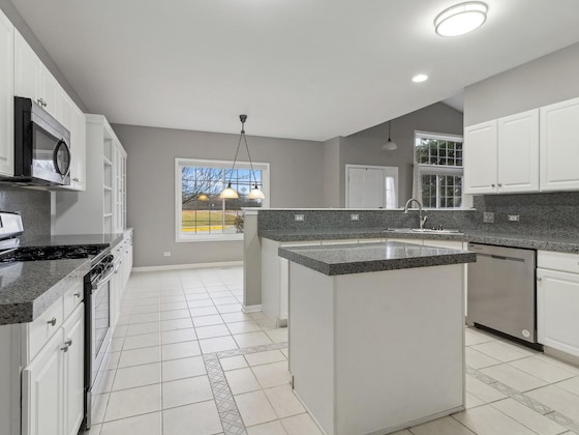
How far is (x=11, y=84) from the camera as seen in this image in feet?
5.59

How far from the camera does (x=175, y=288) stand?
4.72 meters

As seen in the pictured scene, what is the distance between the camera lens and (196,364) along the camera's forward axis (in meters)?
2.45

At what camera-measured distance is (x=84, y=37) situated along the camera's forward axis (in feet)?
9.61

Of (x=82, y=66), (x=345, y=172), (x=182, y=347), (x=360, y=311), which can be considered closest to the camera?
(x=360, y=311)

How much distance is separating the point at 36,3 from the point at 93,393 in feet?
9.33

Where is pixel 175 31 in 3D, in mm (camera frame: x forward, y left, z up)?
(2855, 1019, 1651)

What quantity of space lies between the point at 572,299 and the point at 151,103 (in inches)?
205

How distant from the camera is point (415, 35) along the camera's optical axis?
2970 mm

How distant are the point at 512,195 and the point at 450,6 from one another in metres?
2.12

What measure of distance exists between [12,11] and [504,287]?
4.56 meters

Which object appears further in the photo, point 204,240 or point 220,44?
point 204,240

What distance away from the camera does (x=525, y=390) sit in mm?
2100

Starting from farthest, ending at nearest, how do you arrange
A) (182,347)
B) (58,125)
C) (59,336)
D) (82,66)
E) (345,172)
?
(345,172)
(82,66)
(182,347)
(58,125)
(59,336)

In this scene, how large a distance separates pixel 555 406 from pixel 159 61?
4.31 m

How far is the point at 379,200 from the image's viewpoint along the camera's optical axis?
23.3ft

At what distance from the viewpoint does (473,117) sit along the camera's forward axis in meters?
4.08

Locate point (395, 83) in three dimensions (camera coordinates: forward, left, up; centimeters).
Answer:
(410, -133, 168)

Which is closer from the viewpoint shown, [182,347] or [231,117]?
[182,347]

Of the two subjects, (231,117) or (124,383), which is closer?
(124,383)

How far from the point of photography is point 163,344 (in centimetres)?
280

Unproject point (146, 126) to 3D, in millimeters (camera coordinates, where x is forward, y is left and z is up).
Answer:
(5950, 2668, 1681)

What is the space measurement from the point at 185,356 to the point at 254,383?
723 mm
